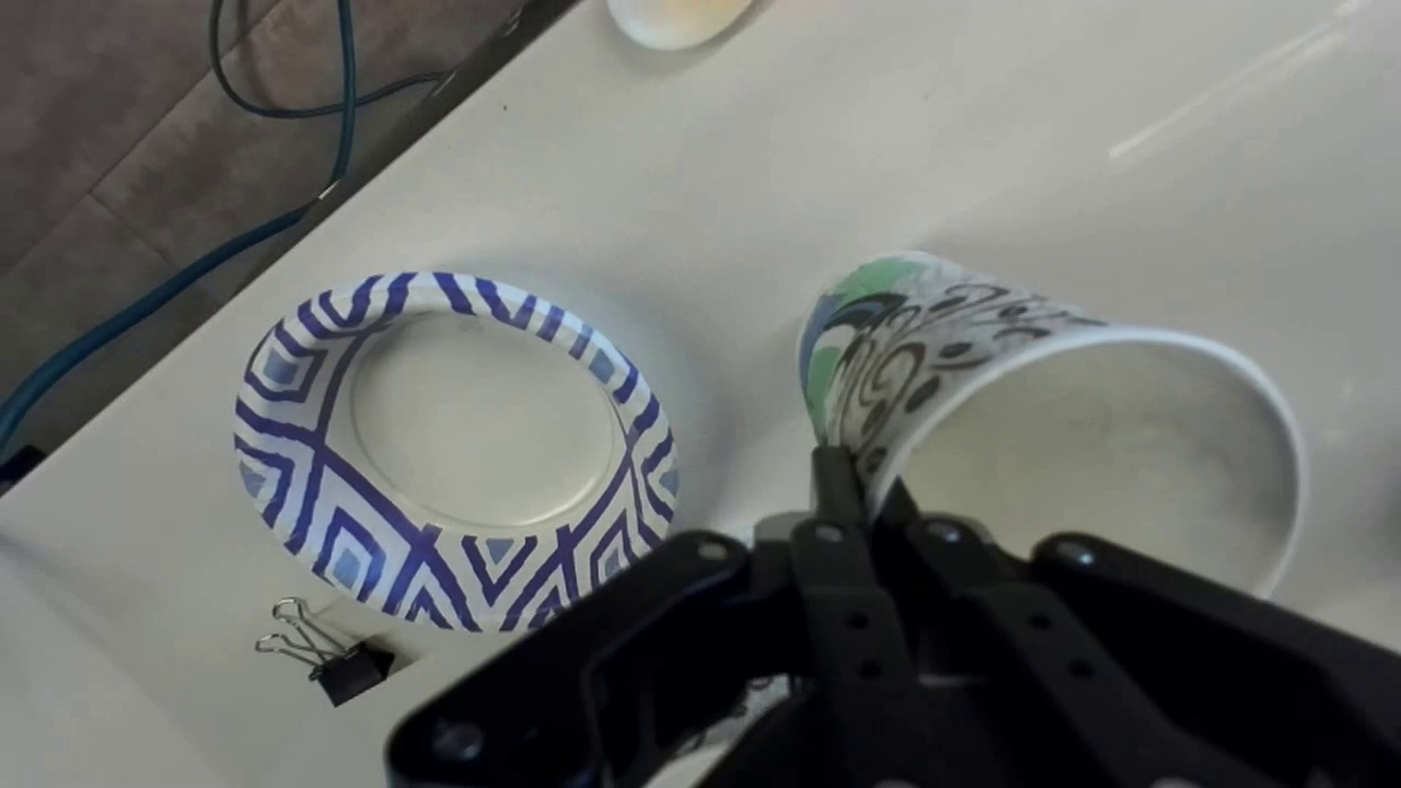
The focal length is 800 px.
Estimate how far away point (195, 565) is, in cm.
34.6
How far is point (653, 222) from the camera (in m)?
0.268
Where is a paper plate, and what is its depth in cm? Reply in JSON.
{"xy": [454, 444], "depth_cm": 31.1}
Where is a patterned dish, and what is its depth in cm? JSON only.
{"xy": [454, 572], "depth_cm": 32.0}
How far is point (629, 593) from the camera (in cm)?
11.1
